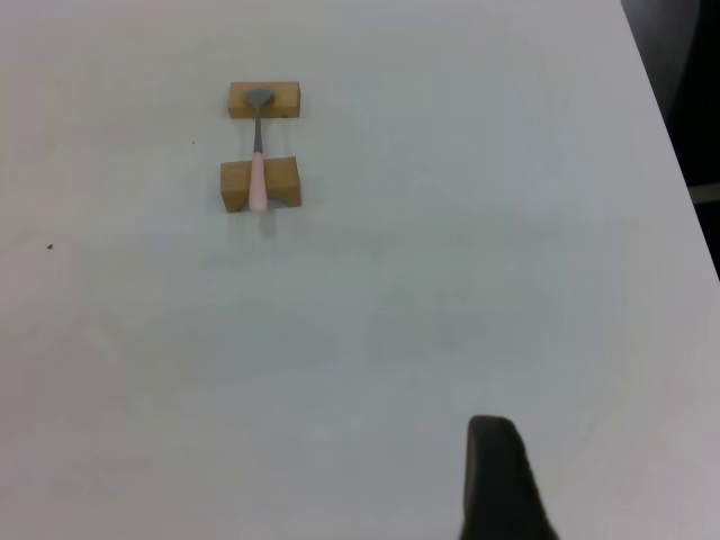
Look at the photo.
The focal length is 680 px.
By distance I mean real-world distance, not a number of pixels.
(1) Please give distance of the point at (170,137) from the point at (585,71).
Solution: Around 381 mm.
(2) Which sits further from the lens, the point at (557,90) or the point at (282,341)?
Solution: The point at (557,90) is more distant.
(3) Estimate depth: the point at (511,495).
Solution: 96 mm.
